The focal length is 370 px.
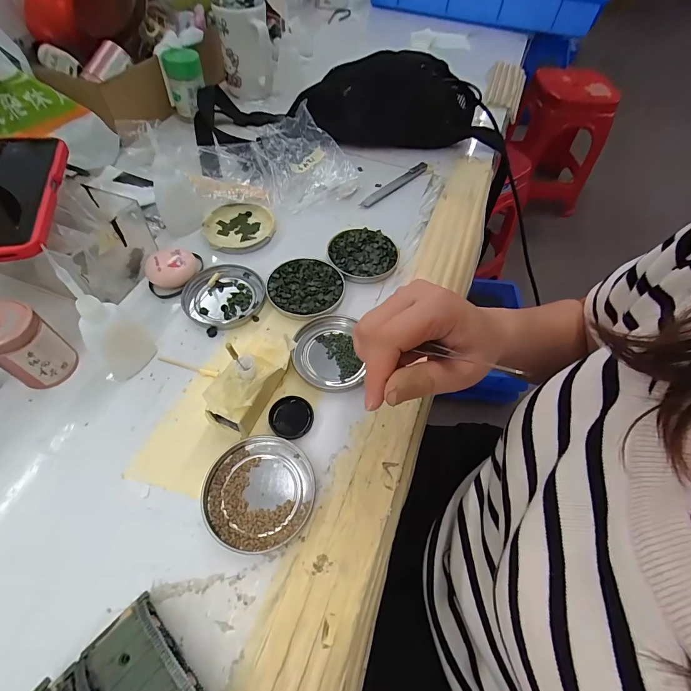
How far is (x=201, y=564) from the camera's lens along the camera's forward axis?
0.247 metres

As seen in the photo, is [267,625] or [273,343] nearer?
[267,625]

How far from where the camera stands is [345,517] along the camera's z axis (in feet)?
0.875

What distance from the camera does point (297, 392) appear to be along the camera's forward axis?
0.320 m

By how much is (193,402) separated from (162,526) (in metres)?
0.095

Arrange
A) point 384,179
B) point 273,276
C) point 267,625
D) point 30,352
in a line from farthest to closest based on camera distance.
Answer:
point 384,179
point 273,276
point 30,352
point 267,625

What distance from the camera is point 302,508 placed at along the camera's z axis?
26.8cm

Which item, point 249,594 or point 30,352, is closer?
point 249,594

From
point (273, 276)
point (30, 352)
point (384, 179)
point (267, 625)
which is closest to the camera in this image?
point (267, 625)

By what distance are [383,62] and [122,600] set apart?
626mm

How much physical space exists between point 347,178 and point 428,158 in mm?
150

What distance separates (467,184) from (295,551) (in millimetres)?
486

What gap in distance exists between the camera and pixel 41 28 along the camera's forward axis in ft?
1.664

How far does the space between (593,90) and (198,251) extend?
1879mm

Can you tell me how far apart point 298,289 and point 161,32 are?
458 millimetres

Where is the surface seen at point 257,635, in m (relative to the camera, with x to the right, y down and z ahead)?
(-0.055, 0.179, 0.226)

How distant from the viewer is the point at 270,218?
0.437 meters

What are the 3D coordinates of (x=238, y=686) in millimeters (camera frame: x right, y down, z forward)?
(-62, 198, 212)

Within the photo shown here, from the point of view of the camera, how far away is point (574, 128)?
60.11 inches

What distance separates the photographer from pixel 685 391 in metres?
0.173

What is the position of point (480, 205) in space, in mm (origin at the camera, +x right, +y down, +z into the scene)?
(175, -182, 474)

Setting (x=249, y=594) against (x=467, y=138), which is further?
(x=467, y=138)

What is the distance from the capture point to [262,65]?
58.0 centimetres
